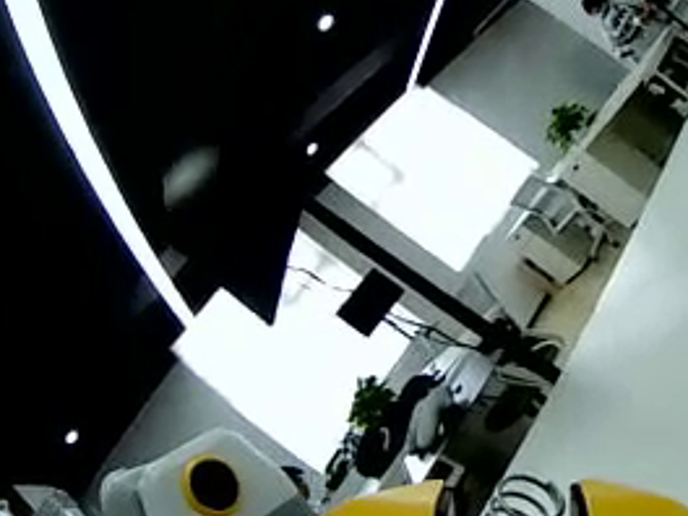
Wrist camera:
> need distance the surface at (340, 480) to the surface at (499, 9)
~4.97 m
> Which sits further from the lens, the surface at (519, 97) or the surface at (616, 157)?
The surface at (519, 97)
> Work out how far the surface at (499, 9) is from the camera's viewpoint.
~5.42 m
> I'd like to know the distance between the surface at (616, 157) and the surface at (509, 181).
~1.62 m
> Depth reading at the surface at (264, 363)?
~4.70 m
